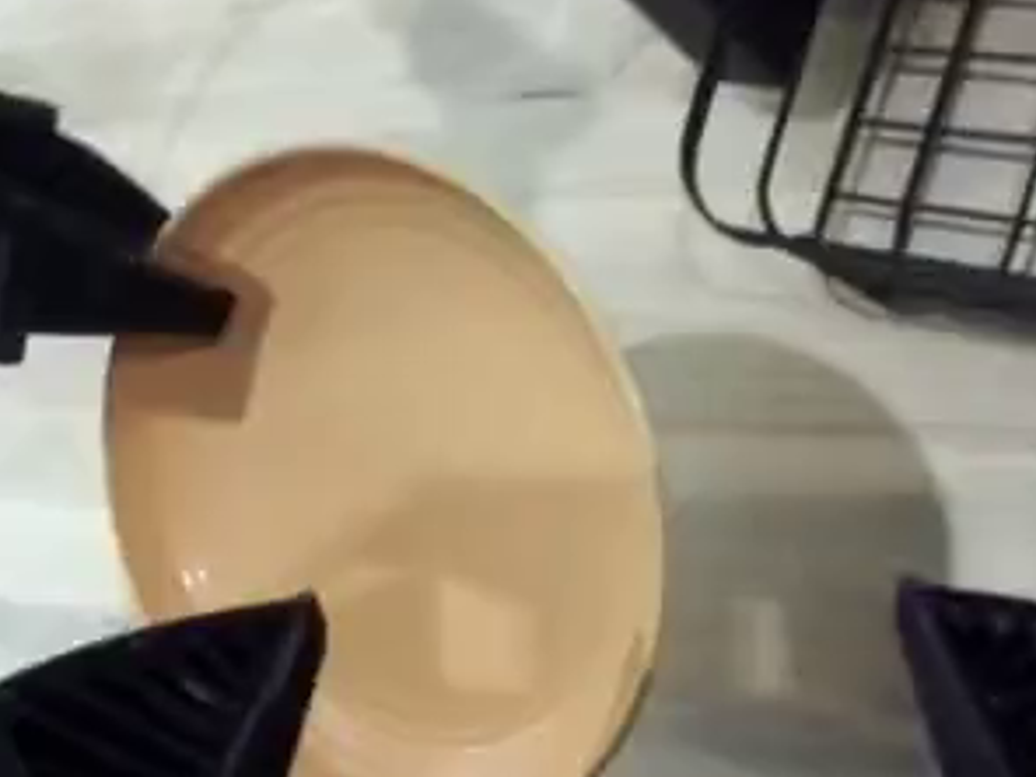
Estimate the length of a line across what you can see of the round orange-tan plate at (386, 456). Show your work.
Real span ≈ 17.2 cm
Edges: (176, 220), (604, 761)
Span in pixels = √((604 − 176)² + (761 − 220)²) = 690 px
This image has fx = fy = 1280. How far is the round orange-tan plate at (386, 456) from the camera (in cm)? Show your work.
Distance from the camera = focal length × real span / span in pixels = 1280 × 17.2 / 690 = 31.9 cm
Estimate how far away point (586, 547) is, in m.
0.29
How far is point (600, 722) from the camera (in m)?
0.29
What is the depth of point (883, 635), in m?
0.42
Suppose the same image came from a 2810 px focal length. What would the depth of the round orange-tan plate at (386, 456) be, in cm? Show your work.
Distance from the camera = focal length × real span / span in pixels = 2810 × 17.2 / 690 = 70.0 cm
